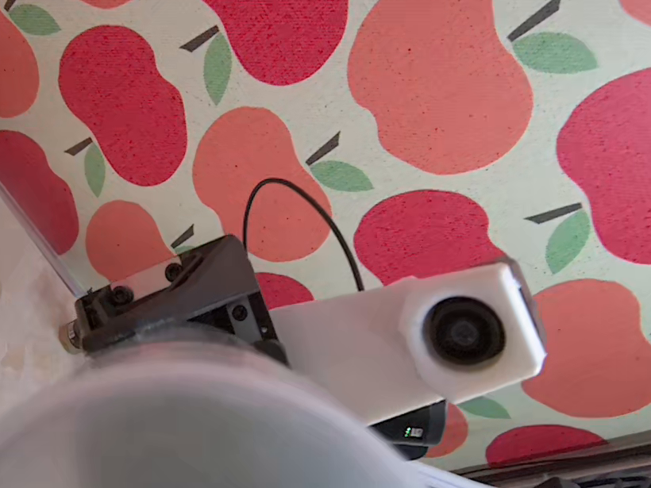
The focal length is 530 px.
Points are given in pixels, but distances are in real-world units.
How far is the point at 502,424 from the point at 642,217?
11.08 inches

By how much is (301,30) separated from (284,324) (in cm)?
44.1

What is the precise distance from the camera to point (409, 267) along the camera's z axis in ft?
2.230

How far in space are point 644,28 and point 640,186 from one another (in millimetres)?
134

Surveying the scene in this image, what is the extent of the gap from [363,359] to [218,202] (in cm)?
49.9

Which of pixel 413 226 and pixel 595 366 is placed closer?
pixel 413 226

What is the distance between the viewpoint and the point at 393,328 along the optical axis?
0.605 feet

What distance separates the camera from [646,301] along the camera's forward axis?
0.683 metres

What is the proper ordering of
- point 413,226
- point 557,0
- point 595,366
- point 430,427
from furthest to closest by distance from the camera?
point 595,366
point 413,226
point 557,0
point 430,427

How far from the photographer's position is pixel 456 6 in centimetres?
56.5

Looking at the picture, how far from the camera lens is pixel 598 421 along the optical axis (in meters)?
0.762

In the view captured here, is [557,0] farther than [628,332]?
No

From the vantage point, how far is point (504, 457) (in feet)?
2.625

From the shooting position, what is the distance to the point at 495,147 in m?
0.618

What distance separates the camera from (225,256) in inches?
7.31

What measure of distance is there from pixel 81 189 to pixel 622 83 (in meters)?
0.565

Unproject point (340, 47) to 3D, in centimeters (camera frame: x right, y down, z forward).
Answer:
(0.6, -18.2, 58.2)

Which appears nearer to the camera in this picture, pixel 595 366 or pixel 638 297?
pixel 638 297

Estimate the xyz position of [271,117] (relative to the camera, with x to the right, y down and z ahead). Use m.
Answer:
(-0.064, -0.130, 0.613)

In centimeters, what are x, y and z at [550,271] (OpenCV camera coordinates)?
(21.8, 3.2, 67.3)

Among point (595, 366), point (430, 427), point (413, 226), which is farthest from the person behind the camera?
point (595, 366)

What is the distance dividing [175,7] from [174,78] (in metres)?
0.069

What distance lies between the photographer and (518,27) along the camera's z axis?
0.571 metres
